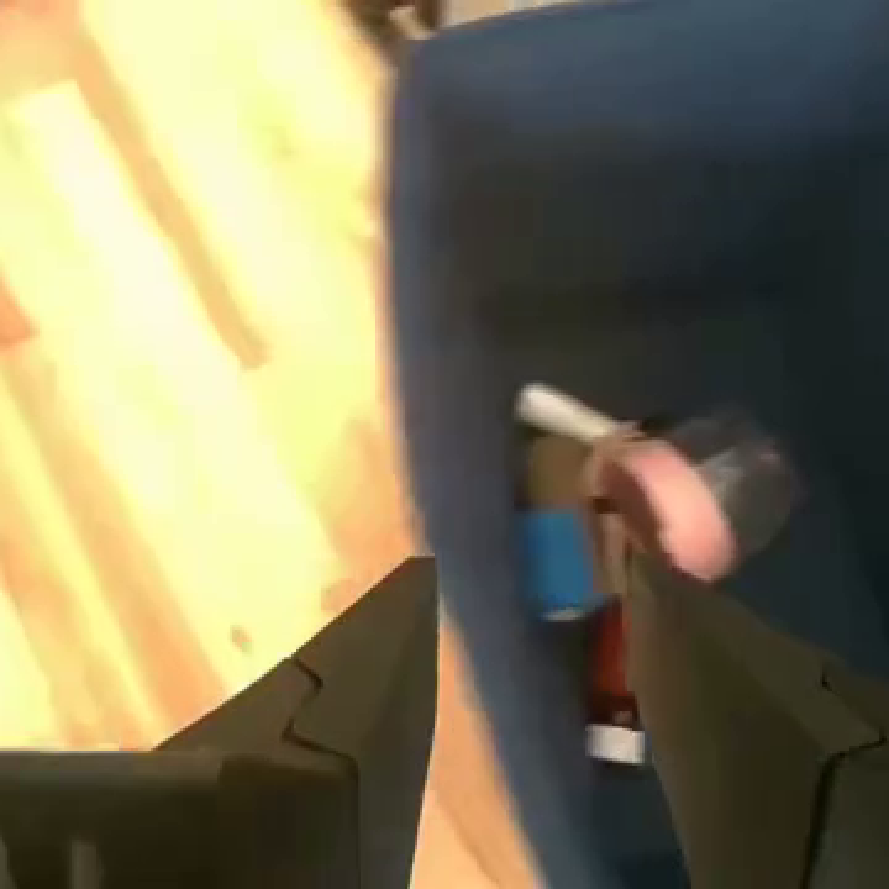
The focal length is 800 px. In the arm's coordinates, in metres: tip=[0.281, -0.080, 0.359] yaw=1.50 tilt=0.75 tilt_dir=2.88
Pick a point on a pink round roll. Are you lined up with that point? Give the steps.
Pink round roll: pixel (682, 505)
Where the gripper would land if lowered straight down: (359, 719)
Gap right in the image ≈ 0.160 m
Gap up in the image ≈ 0.106 m
Image right, in the arm's axes = (cos(yaw), sin(yaw)) = (cos(1.50), sin(1.50)) = (0.071, 0.997)
Image up, in the arm's axes = (-sin(yaw), cos(yaw)) = (-0.997, 0.071)
Move = gap right × image right + gap up × image up = 0.160 × (0.071, 0.997) + 0.106 × (-0.997, 0.071) = (-0.094, 0.167) m
Target = tip + move = (0.281, -0.080) + (-0.094, 0.167) = (0.187, 0.087) m
Length of the move = √((-0.094)² + 0.167²) = 0.192 m
Lined up (within 0.02 m)? 0.192 ≥ 0.02, so no
